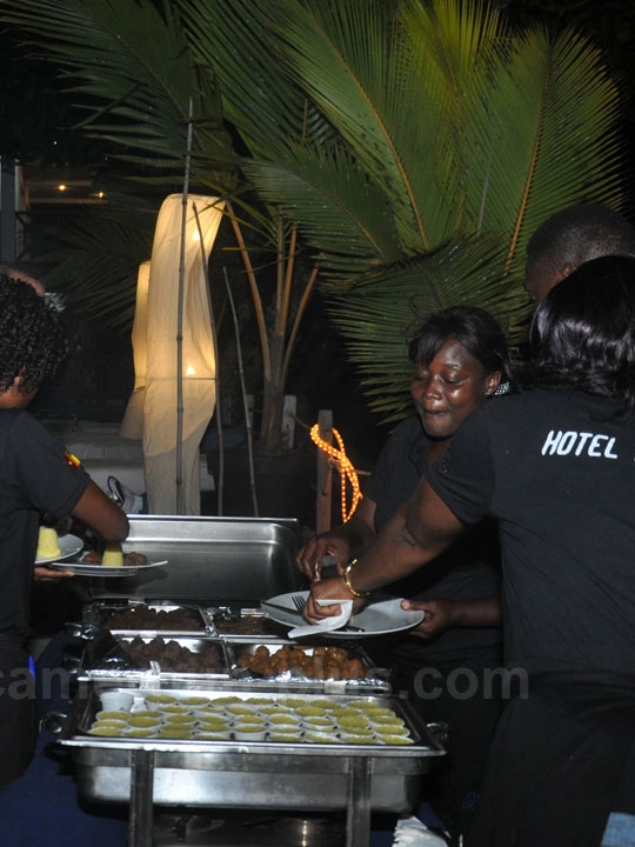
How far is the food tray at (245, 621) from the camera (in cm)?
311.3
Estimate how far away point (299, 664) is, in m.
2.613
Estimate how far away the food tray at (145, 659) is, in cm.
270.7
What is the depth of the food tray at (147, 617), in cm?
315.8
